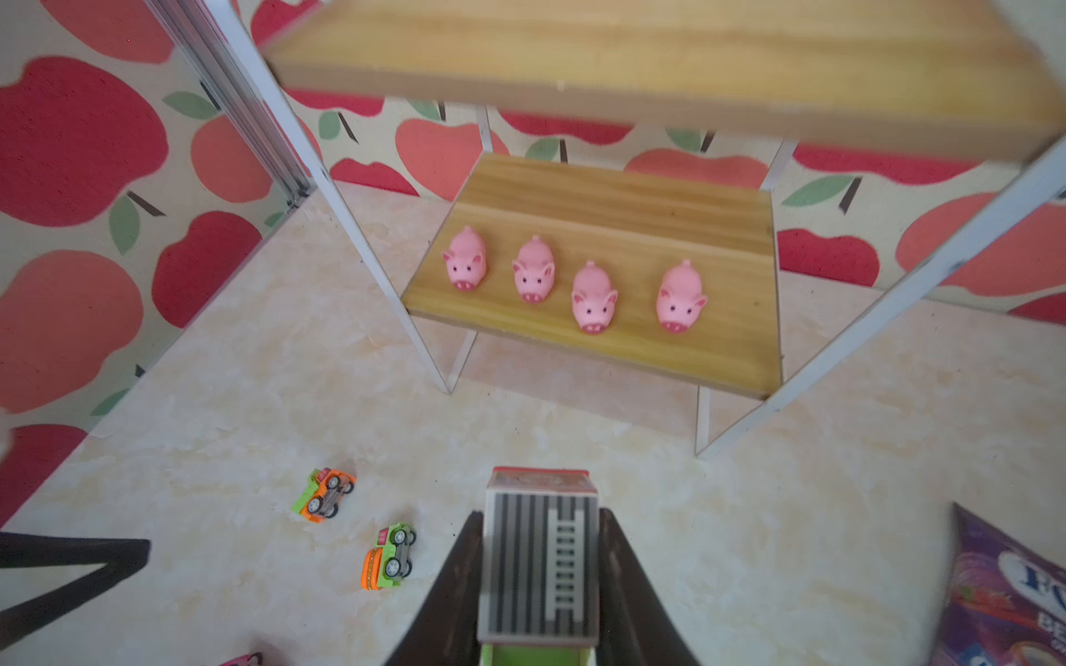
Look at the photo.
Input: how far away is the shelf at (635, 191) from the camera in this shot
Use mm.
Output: 359 millimetres
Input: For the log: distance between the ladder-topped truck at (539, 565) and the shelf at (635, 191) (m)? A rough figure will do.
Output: 0.34 metres
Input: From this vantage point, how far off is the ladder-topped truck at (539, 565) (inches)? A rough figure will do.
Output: 3 inches
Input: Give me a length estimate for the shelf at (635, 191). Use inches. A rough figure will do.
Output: 11 inches
